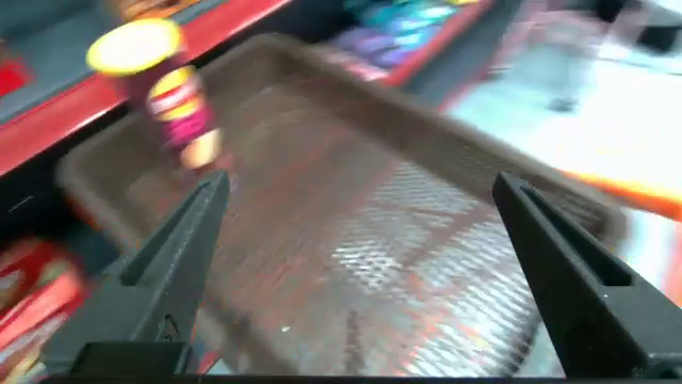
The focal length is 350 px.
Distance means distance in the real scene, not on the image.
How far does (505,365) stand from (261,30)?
0.53 metres

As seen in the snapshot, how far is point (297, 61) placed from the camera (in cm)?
53.4

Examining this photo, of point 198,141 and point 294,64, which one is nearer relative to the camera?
point 198,141

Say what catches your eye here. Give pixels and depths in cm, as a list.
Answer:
- can [165,96]: 31.6 cm
- basket [372,213]: 45.0 cm

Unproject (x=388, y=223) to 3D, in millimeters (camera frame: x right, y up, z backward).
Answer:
(62, -42, -442)

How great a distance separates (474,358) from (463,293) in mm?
67

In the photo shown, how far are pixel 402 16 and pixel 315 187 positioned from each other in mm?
885

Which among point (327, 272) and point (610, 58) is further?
point (610, 58)

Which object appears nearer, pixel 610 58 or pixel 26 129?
pixel 26 129

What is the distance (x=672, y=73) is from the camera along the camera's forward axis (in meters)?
1.88

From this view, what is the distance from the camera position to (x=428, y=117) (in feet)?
1.46

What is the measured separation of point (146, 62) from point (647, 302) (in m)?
0.33

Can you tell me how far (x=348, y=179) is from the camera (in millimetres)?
477

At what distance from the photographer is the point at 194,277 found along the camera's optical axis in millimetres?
91

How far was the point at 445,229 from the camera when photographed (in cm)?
43.7

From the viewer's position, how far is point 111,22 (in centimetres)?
44.2

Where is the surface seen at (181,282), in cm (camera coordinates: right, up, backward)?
(-3.8, -2.2, -8.3)

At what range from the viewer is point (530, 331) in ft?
1.22
